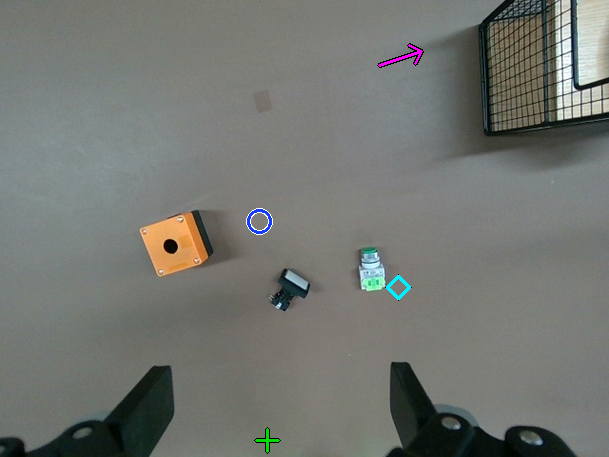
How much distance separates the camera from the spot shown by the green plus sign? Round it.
~67 centimeters
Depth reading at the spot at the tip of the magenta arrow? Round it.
~53 centimeters
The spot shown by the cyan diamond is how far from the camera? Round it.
~60 centimeters
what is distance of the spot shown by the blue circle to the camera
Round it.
~59 centimeters
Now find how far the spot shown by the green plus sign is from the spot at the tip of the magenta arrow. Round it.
~70 centimeters
